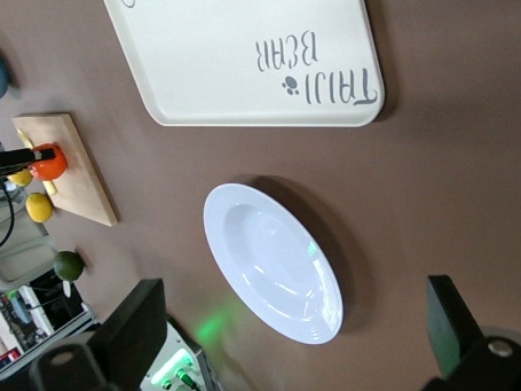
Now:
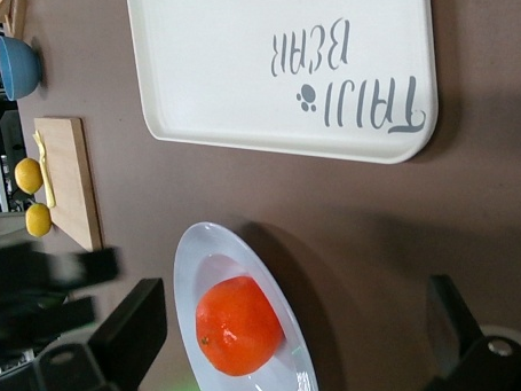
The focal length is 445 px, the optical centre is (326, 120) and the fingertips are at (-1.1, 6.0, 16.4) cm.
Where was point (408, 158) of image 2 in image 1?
[370, 121]
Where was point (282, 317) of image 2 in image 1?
[300, 236]
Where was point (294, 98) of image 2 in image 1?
[280, 86]
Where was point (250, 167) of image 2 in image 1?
[251, 139]
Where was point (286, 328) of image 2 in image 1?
[305, 244]
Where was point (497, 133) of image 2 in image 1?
[422, 99]
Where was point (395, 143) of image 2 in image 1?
[360, 112]
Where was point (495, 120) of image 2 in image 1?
[421, 92]
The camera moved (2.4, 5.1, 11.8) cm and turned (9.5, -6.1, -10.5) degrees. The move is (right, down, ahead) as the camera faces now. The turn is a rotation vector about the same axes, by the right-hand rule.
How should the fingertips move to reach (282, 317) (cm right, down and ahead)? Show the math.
Same point in image 1: (300, 236)
Lens distortion: small
With the camera's turn undone = (300, 236) rotated by (-9.5, 6.1, 10.5) degrees = (318, 315)
Parallax in x = 318 - 282 = 36 px
Pixels from centre = 318 - 326 = -8 px
Depth = (focal length × move right - pixels from centre × move ahead) / parallax = (445 × 2.4 - (-8) × 11.8) / 36 = (1068 - (-94.4)) / 36 = 1162.4 / 36 = 32.3 cm
Right of the camera = (x - centre x) × depth / focal length = (282 - 326) × 32.3 / 445 = -3.2 cm
Down from the camera = (y - centre y) × depth / focal length = (317 - 120) × 32.3 / 445 = 14.3 cm
Offset = (right, down, depth) - fingertips = (-3.2, 14.3, 32.3) - (-1.1, 6.0, 16.4) = (-2.1, 8.3, 15.9) cm
Is that point where the fingertips would close? no
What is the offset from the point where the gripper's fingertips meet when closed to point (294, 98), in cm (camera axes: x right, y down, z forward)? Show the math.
Same point in image 1: (280, 86)
Lens distortion: small
With the camera's turn undone = (280, 86) rotated by (-9.5, 6.1, 10.5) degrees = (328, 156)
Parallax in y = 156 - 98 = 58 px
Pixels from centre = 156 - 120 = 36 px
Depth = (focal length × move down - pixels from centre × move ahead) / parallax = (445 × 5.1 - 36 × 11.8) / 58 = (2269.5 - 424.8) / 58 = 1844.7 / 58 = 31.8 cm
Right of the camera = (x - centre x) × depth / focal length = (294 - 326) × 31.8 / 445 = -2.3 cm
Down from the camera = (y - centre y) × depth / focal length = (98 - 120) × 31.8 / 445 = -1.6 cm
Offset = (right, down, depth) - fingertips = (-2.3, -1.6, 31.8) - (-1.1, 6.0, 16.4) = (-1.2, -7.6, 15.4) cm
Is that point where the fingertips would close? no
